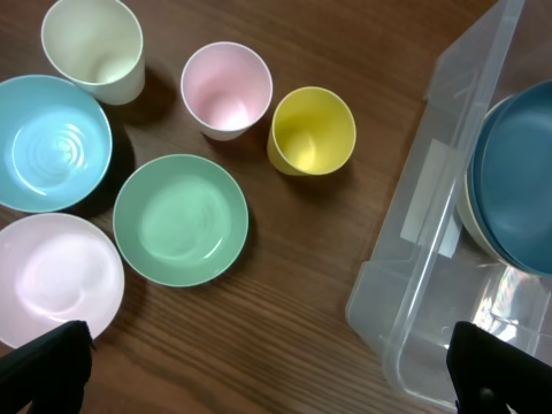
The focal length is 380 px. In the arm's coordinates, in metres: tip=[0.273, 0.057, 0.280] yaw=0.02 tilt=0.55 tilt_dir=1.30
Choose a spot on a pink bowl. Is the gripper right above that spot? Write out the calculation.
Pink bowl: at (47, 281)
Going straight down, the gripper lands at: (222, 263)
Error right in the picture: about -0.163 m
Error up in the picture: about -0.019 m
Picture right, in the arm's axes = (cos(yaw), sin(yaw)) = (cos(0.02), sin(0.02)) = (1.000, 0.020)
Picture up, in the arm's axes = (-sin(yaw), cos(yaw)) = (-0.020, 1.000)
Move = error right * picture right + error up * picture up = -0.163 * (1.000, 0.020) + (-0.019) * (-0.020, 1.000) = (-0.163, -0.022) m
Goal = tip + move = (0.273, 0.057) + (-0.163, -0.022) = (0.110, 0.035) m
Distance to move = sqrt((-0.163)^2 + (-0.022)^2) = 0.164 m
Lined up (within 0.02 m)? 0.164 >= 0.02, so no
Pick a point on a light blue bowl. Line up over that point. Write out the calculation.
Light blue bowl: at (37, 142)
Going straight down, the gripper lands at: (222, 263)
Error right in the picture: about -0.178 m
Error up in the picture: about 0.114 m
Picture right, in the arm's axes = (cos(yaw), sin(yaw)) = (cos(0.02), sin(0.02)) = (1.000, 0.020)
Picture up, in the arm's axes = (-sin(yaw), cos(yaw)) = (-0.020, 1.000)
Move = error right * picture right + error up * picture up = -0.178 * (1.000, 0.020) + 0.114 * (-0.020, 1.000) = (-0.180, 0.110) m
Goal = tip + move = (0.273, 0.057) + (-0.180, 0.110) = (0.093, 0.167) m
Distance to move = sqrt((-0.180)^2 + 0.110^2) = 0.211 m
Already lined up (within 0.02 m)? 0.211 >= 0.02, so no
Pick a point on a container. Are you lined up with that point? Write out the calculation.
Container: at (533, 33)
Going straight down, the gripper lands at: (222, 263)
Error right in the picture: about 0.306 m
Error up in the picture: about 0.233 m
Picture right, in the arm's axes = (cos(yaw), sin(yaw)) = (cos(0.02), sin(0.02)) = (1.000, 0.020)
Picture up, in the arm's axes = (-sin(yaw), cos(yaw)) = (-0.020, 1.000)
Move = error right * picture right + error up * picture up = 0.306 * (1.000, 0.020) + 0.233 * (-0.020, 1.000) = (0.301, 0.239) m
Goal = tip + move = (0.273, 0.057) + (0.301, 0.239) = (0.574, 0.296) m
Distance to move = sqrt(0.301^2 + 0.239^2) = 0.384 m
Lined up (within 0.02 m)? 0.384 >= 0.02, so no
